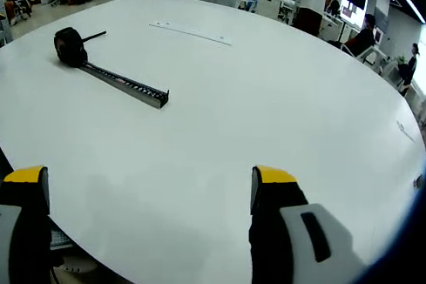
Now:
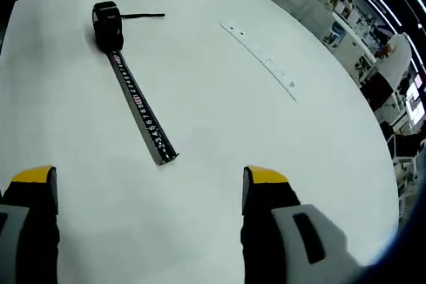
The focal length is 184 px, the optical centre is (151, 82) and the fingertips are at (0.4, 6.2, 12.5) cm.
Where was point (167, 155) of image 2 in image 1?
[163, 97]
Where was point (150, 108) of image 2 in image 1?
[132, 80]
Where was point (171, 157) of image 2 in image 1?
[166, 98]
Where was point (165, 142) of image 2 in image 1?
[156, 91]
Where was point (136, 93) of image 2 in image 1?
[116, 77]
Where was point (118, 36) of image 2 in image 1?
[81, 51]
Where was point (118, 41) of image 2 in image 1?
[83, 55]
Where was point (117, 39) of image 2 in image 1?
[82, 54]
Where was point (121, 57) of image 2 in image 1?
[91, 64]
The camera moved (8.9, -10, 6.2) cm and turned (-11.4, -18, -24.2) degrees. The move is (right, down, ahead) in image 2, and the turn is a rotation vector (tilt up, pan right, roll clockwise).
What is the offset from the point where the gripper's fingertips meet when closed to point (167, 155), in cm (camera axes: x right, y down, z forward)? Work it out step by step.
In image 1: (163, 97)
Lens distortion: small
With the camera's turn undone = (163, 97) rotated by (11.4, 18, 24.2) degrees = (223, 77)
Shift in y = 77 − 155 = -78 px
Pixels from centre = 77 − 82 = -5 px
Depth = (focal length × move down − pixels from centre × move ahead) ÷ shift = (184 × (-10) − (-5) × 6.2) ÷ (-78) = (-1840 − (-31)) ÷ (-78) = -1809 ÷ (-78) = 23.2 cm
Right of the camera ≈ 2.1 cm
Down from the camera ≈ 9.8 cm
Offset = (right, down, depth) − fingertips = (2.1, 9.8, 23.2) − (0.4, 6.2, 12.5) = (1.7, 3.6, 10.7) cm
Between the fingers? no
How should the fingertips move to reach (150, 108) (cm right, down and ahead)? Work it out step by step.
In image 1: (132, 80)
Lens distortion: small
With the camera's turn undone = (132, 80) rotated by (11.4, 18, 24.2) degrees = (200, 48)
Shift in y = 48 − 108 = -60 px
Pixels from centre = 48 − 82 = -34 px
Depth = (focal length × move down − pixels from centre × move ahead) ÷ shift = (184 × (-10) − (-34) × 6.2) ÷ (-60) = (-1840 − (-210.8)) ÷ (-60) = -1629.2 ÷ (-60) = 27.2 cm
Right of the camera = (x − centre x) × depth ÷ focal length = (150 − 151) × 27.2 ÷ 184 = -0.1 cm
Down from the camera = (y − centre y) × depth ÷ focal length = (108 − 82) × 27.2 ÷ 184 = 3.8 cm
Offset = (right, down, depth) − fingertips = (-0.1, 3.8, 27.2) − (0.4, 6.2, 12.5) = (-0.5, -2.4, 14.7) cm
Between the fingers? no
